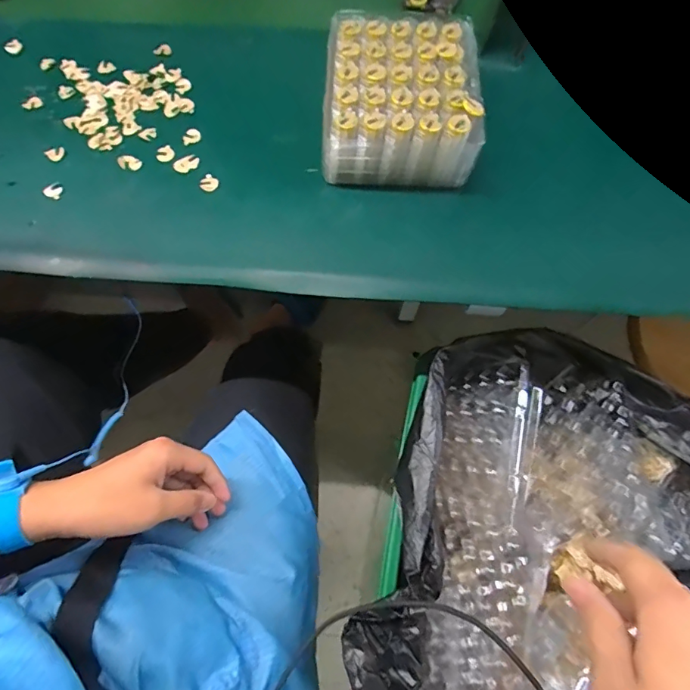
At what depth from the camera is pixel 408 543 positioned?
42.1 centimetres

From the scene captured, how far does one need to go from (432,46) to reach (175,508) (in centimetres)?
50.0

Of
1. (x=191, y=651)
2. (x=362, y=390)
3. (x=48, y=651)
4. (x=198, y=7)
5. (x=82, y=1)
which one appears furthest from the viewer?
(x=362, y=390)

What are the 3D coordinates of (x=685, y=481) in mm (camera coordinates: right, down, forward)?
(361, 144, 512)

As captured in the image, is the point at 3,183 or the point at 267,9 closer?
the point at 3,183

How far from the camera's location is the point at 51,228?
42.6 centimetres

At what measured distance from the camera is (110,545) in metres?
0.417

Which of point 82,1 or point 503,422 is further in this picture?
point 82,1

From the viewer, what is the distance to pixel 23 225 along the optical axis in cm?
43.0

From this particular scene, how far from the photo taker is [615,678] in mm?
216

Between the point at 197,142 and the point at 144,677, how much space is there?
49.4 cm

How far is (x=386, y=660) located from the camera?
1.383 ft

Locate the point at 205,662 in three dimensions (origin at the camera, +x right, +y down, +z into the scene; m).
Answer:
(-0.113, 0.254, 0.360)

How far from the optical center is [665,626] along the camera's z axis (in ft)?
0.705

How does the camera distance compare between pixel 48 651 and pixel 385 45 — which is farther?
pixel 385 45

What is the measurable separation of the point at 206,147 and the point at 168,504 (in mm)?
363

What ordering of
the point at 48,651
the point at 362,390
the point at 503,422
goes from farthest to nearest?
the point at 362,390
the point at 503,422
the point at 48,651

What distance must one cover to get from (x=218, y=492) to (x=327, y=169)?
1.106 feet

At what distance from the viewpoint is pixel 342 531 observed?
1036 millimetres

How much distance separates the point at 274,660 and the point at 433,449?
23.5 cm

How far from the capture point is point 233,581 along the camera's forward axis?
0.424 metres

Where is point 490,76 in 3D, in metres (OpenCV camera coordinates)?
(0.164, -0.307, 0.515)

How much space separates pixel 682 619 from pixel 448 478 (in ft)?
0.987
